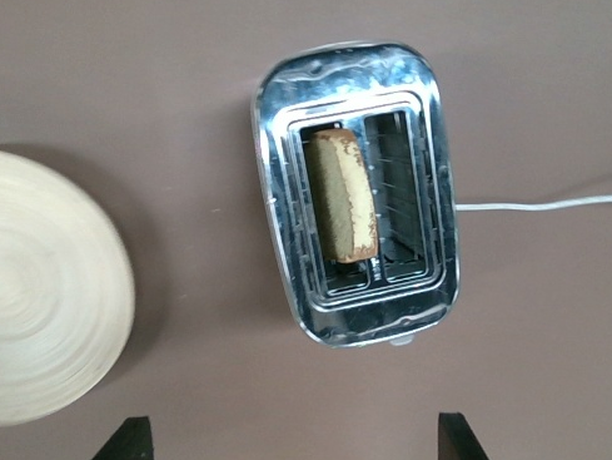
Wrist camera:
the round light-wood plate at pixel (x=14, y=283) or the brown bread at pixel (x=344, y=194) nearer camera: brown bread
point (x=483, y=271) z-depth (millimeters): 606
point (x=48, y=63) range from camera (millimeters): 522
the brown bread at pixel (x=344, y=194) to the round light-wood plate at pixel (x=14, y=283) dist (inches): 16.0
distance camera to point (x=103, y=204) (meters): 0.555
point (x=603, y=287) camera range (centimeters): 62.6
